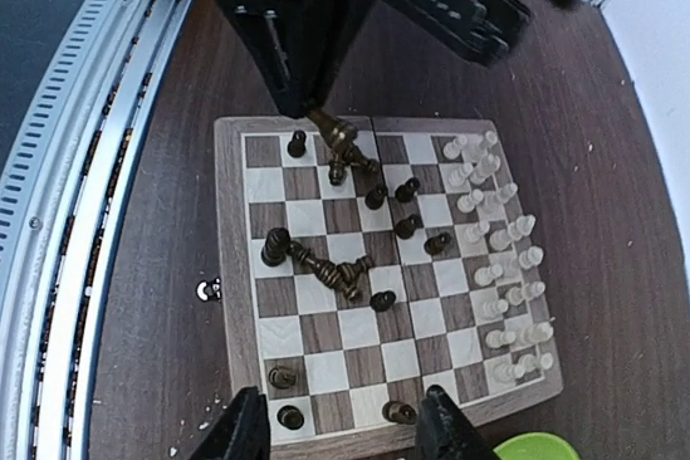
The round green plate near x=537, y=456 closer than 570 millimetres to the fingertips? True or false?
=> true
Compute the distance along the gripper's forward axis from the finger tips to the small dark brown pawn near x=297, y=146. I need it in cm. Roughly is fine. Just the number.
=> 27
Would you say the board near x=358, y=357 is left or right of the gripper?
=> right
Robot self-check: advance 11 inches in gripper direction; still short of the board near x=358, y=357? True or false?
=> false
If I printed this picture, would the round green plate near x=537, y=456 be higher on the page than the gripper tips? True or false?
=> false
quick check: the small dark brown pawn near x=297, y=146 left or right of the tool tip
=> left
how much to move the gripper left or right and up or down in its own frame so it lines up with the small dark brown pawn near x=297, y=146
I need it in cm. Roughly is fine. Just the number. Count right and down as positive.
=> (-3, 3)
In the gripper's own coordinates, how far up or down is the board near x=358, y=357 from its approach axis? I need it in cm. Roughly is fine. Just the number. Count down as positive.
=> 16
